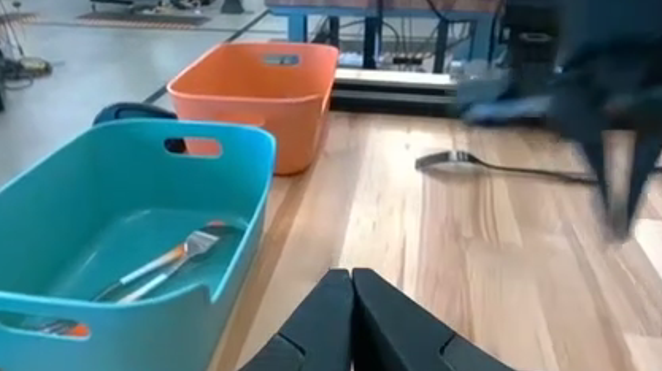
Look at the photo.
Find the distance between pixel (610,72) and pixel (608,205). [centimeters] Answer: roughly 7.2 centimetres
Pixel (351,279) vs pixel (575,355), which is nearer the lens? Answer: pixel (351,279)
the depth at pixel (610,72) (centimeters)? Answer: roughly 26.9 centimetres
